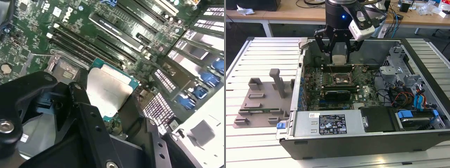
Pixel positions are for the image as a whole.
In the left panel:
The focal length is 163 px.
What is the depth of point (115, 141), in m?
0.09
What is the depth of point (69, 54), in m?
0.32
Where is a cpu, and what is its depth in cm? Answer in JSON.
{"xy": [108, 92], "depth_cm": 14.5}
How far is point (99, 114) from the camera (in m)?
0.09
